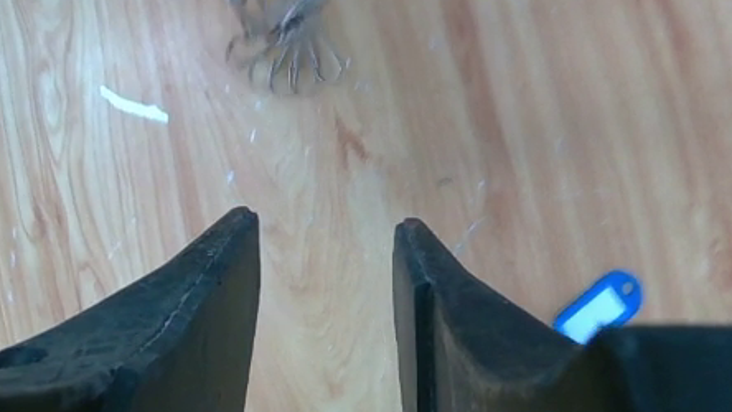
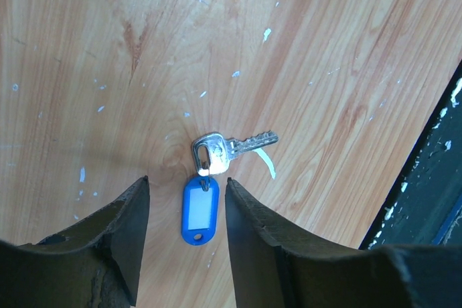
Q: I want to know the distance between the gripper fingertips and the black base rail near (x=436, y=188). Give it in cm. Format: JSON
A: {"value_cm": 20.7}
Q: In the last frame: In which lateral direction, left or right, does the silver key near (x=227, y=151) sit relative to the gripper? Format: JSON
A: {"value": "right"}
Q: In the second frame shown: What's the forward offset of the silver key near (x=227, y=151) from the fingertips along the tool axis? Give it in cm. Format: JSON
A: {"value_cm": 2.6}
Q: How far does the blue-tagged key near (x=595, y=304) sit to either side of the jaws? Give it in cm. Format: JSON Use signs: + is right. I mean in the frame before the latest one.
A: {"right_cm": 11.5}
